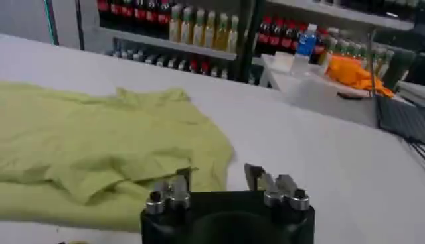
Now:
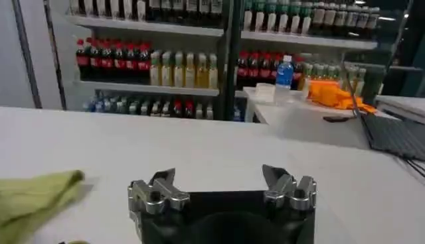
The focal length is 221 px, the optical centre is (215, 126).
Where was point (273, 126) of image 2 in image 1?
[286, 94]
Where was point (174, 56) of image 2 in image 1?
[196, 13]
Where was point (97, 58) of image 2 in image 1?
[117, 4]
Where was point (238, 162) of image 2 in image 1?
[247, 119]
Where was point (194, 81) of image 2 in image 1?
[213, 41]
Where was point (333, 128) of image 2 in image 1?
[346, 105]
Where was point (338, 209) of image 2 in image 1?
[333, 171]
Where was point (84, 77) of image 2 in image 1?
[103, 24]
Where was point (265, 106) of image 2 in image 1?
[281, 75]
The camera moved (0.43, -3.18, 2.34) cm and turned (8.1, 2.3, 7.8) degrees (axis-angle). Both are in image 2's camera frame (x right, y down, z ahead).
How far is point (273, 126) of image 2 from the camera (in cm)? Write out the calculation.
Same point in image 1: (286, 94)
Lens distortion: small
With the camera's turn undone = (286, 94) rotated by (-8.1, -2.3, -7.8) degrees = (273, 117)
Shift in y = 117 - 126 = -9 px, too small to triangulate
Depth by eye ~ 69.9 cm
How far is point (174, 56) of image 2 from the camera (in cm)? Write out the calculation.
Same point in image 1: (196, 13)
Lens distortion: small
With the camera's turn undone = (196, 13) rotated by (-8.1, -2.3, -7.8) degrees = (176, 53)
Shift in y = 53 - 56 = -3 px, too small to triangulate
Depth by eye ~ 137.6 cm
